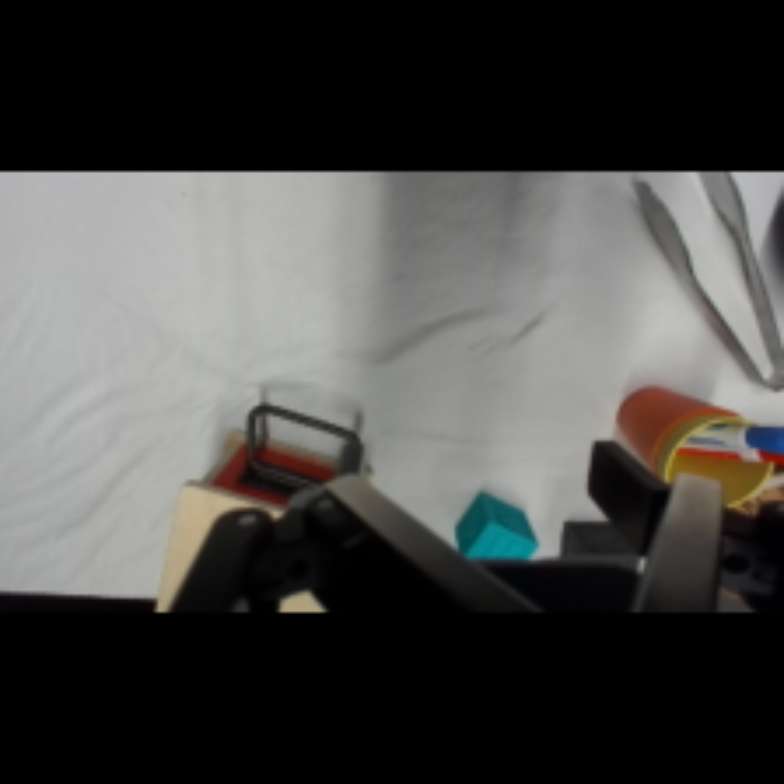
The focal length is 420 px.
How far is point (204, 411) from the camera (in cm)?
42.4
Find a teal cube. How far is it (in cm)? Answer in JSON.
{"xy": [491, 530], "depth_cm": 41.2}
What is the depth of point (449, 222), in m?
0.365
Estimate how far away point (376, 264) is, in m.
0.377
